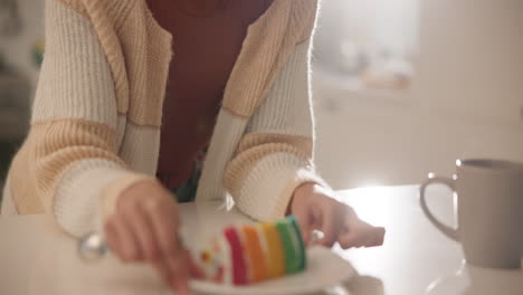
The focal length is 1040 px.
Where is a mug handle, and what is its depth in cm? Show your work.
Location: (427, 210)
Opposite edges: (430, 177), (453, 239)
Size in the image = √((453 - 430)² + (239 - 177)²) = 66 px
Real size ≈ 6.3 cm
Depth = focal length × real size / size in the image = 1040 × 6.3 / 66 = 99.3 cm
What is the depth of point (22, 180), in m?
1.23
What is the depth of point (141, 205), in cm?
83.3
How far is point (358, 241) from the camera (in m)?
0.95
